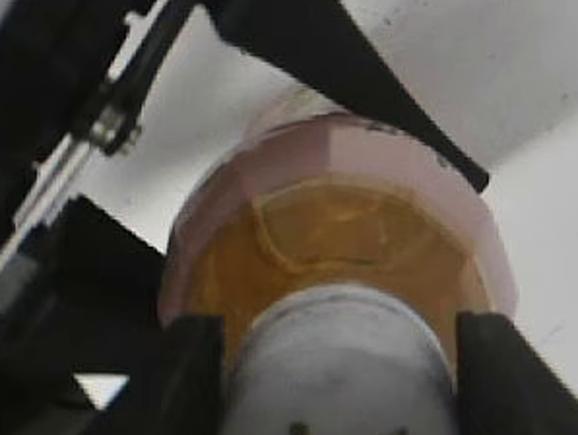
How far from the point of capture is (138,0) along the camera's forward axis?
0.164 metres

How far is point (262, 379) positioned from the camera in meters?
0.107

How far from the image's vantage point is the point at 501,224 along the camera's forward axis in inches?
12.78

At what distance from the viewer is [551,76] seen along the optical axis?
31.3 cm

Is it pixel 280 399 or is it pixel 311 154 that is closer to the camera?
pixel 280 399

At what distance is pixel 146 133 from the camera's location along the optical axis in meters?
0.321

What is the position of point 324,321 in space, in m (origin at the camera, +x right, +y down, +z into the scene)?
(0.004, 0.012, 0.109)

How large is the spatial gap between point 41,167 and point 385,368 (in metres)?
0.085

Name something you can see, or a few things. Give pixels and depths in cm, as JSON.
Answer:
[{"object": "white cap", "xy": [338, 428], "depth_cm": 10.6}]

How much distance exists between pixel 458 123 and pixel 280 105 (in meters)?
0.060

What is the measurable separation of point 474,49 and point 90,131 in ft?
0.607

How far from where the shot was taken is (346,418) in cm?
10.6

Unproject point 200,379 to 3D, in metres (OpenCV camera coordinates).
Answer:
(-0.009, 0.017, 0.102)

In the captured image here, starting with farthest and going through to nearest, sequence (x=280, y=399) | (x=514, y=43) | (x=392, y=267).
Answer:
1. (x=514, y=43)
2. (x=392, y=267)
3. (x=280, y=399)

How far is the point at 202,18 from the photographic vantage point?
31.3 cm

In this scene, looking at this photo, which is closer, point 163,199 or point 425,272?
point 425,272

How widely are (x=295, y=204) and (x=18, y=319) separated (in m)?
0.060

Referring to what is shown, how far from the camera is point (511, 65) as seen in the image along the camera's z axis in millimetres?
313
